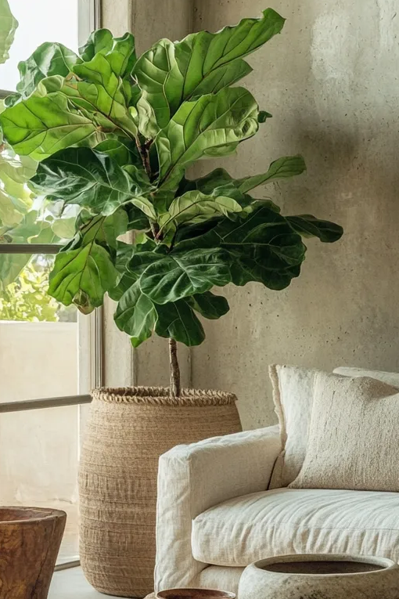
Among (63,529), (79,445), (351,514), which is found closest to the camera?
(351,514)

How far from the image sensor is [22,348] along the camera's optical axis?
466cm

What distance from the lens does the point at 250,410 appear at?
5.00m

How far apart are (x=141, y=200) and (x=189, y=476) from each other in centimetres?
113

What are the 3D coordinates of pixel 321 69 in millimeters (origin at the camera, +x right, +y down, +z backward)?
(458, -865, -4828)

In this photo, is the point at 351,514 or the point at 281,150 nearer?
the point at 351,514

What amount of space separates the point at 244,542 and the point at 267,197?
1.91 m

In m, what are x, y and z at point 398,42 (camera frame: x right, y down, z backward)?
(0.72, -0.93, -4.63)

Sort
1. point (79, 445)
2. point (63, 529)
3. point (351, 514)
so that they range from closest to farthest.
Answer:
point (351, 514), point (63, 529), point (79, 445)

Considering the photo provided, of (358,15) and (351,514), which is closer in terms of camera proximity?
(351,514)

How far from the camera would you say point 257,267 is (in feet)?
14.1

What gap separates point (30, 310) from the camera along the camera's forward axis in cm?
468

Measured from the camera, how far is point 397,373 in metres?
4.25

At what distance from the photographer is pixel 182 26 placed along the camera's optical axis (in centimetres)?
518

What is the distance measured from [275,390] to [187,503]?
2.42 feet

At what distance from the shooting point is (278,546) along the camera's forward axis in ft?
10.9

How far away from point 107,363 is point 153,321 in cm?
85

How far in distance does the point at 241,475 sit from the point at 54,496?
1267 mm

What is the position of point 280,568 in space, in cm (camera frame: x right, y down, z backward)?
(17, 56, -265)

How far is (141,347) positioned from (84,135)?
921 mm

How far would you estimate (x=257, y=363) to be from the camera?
16.3 ft

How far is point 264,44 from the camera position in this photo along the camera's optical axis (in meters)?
4.84

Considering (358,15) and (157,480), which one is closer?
(157,480)
